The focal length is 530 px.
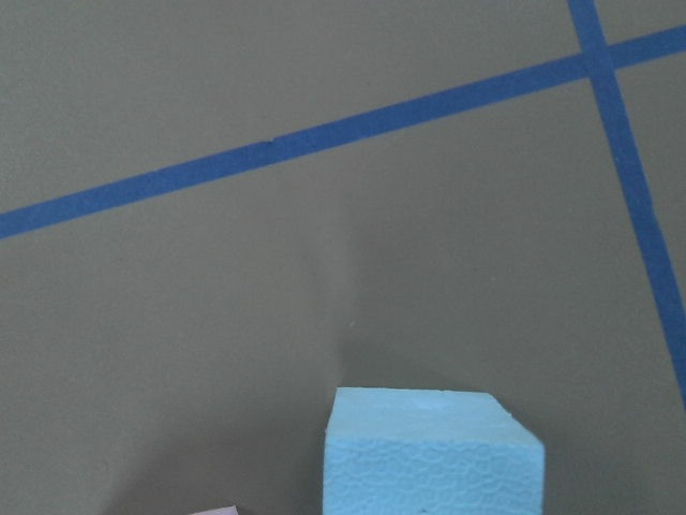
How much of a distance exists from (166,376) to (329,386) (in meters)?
0.06

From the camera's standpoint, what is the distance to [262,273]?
204mm

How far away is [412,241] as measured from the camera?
0.664 ft

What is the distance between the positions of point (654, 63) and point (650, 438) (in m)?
0.14

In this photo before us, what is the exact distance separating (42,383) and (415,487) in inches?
6.30

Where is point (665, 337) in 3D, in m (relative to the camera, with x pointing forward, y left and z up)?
(0.198, -0.105, -0.030)

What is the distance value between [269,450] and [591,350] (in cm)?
12.9

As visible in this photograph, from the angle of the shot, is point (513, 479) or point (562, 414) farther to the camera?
point (562, 414)

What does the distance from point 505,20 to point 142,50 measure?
0.14 meters

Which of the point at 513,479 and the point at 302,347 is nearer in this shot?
the point at 513,479

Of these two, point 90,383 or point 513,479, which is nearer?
point 513,479

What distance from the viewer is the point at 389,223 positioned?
0.665 feet

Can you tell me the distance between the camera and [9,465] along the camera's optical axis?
0.20 metres

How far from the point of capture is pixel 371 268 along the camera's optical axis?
202 millimetres

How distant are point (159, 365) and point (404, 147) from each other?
0.13m

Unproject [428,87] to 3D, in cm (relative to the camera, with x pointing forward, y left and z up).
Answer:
(20.4, -1.5, 6.6)

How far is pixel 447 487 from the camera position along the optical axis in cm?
13.3

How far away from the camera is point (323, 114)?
205mm

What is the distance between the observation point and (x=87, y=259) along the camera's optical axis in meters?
0.21

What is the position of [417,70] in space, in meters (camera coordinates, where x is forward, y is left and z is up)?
(0.205, -0.011, 0.073)

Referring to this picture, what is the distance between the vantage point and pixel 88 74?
0.684 feet
